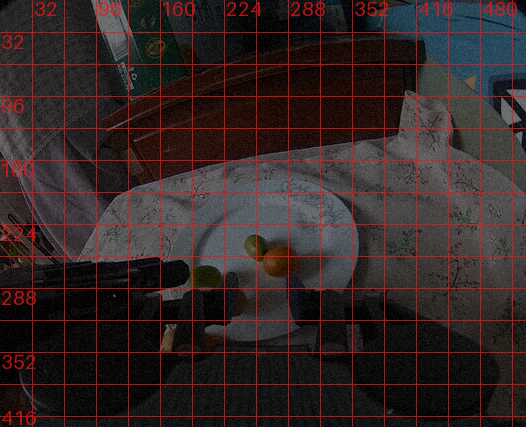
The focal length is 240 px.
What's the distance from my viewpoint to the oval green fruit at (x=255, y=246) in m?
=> 0.23m
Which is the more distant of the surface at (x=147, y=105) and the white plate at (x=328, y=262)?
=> the surface at (x=147, y=105)
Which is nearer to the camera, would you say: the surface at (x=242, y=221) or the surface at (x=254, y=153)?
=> the surface at (x=242, y=221)
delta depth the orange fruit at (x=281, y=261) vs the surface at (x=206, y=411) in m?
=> 0.17m
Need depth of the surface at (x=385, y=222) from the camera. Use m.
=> 0.24m
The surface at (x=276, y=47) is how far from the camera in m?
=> 0.31m
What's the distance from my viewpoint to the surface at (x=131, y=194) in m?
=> 0.42m
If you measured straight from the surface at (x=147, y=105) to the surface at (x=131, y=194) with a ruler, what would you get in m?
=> 0.19m
